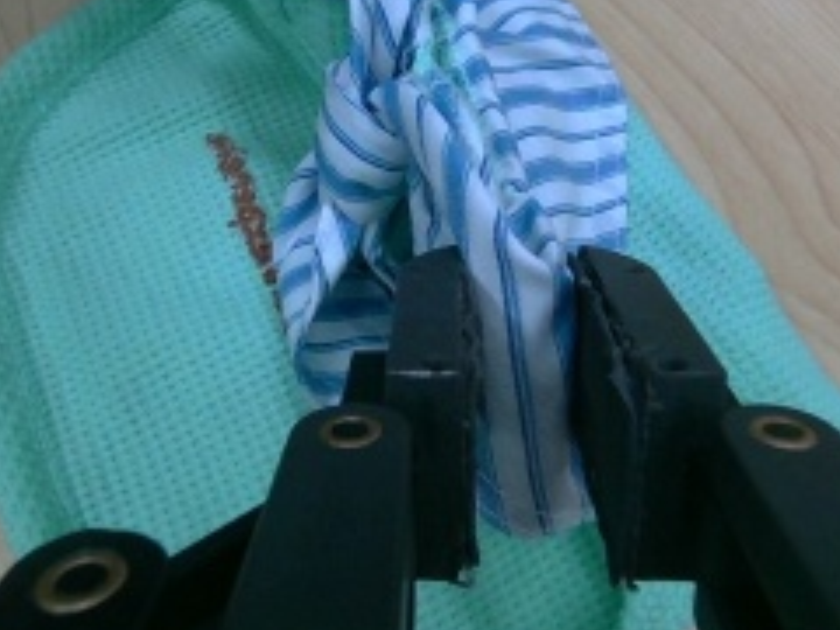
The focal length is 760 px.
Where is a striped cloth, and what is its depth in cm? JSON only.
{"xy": [467, 155], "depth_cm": 9.2}
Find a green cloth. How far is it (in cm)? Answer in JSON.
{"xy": [131, 407], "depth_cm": 15.0}
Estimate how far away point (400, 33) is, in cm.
10.5
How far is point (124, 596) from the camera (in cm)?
5.6
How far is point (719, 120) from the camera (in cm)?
18.9
